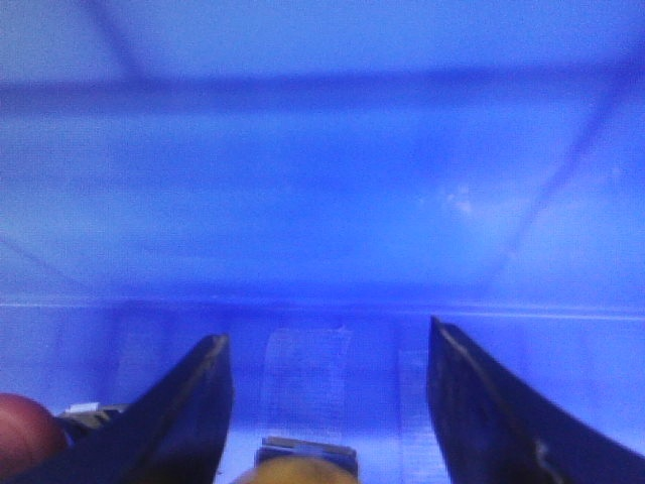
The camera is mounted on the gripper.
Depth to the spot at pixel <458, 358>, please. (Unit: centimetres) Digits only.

9.6

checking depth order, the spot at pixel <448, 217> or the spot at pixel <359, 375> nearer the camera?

spot at pixel <448, 217>

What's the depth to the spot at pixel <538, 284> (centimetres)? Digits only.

16.9

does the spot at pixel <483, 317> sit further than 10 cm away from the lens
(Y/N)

Y

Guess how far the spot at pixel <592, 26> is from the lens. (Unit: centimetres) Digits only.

7.5

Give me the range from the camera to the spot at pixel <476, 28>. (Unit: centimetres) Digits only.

7.7

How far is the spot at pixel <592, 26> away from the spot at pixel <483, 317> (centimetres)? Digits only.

12.5

